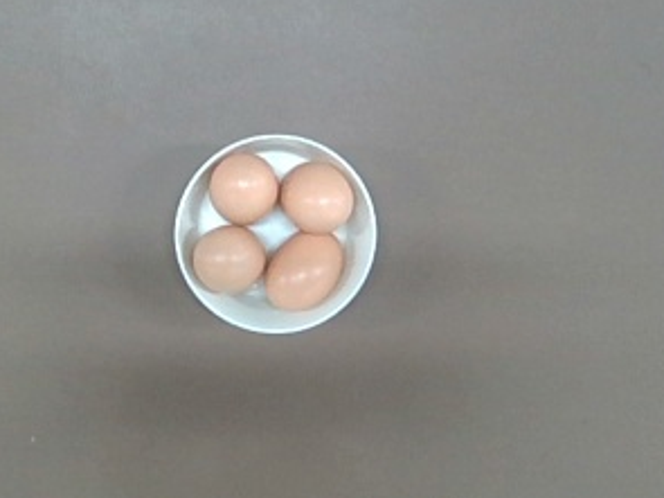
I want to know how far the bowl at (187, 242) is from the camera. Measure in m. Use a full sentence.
Relative to the camera, the bowl at (187, 242) sits at a depth of 0.520 meters.
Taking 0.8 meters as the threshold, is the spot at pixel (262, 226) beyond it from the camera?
No
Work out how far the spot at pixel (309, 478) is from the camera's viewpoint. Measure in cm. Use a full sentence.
In this image, the depth of the spot at pixel (309, 478) is roughly 59.4 centimeters.
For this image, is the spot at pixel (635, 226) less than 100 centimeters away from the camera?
Yes
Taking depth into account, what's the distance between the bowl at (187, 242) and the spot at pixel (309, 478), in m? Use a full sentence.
The segment joining the bowl at (187, 242) and the spot at pixel (309, 478) has a length of 0.188 meters.
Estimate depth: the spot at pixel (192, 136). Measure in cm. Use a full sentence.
In camera coordinates, the spot at pixel (192, 136) has a depth of 54.3 centimeters.
